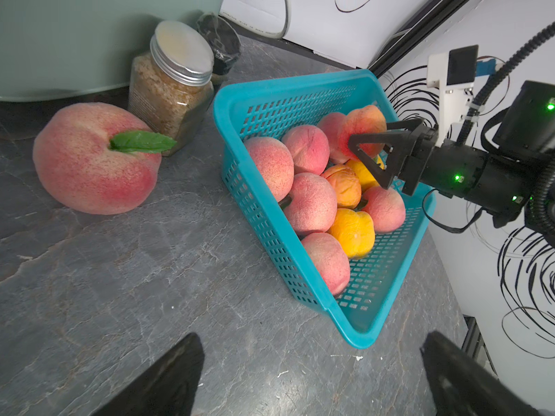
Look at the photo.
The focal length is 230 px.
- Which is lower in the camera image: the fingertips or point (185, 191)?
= the fingertips
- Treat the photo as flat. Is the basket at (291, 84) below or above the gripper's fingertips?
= above
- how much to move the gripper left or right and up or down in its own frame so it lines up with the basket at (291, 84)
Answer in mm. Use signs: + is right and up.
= -23, 88
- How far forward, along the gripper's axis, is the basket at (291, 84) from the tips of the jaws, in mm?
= 228
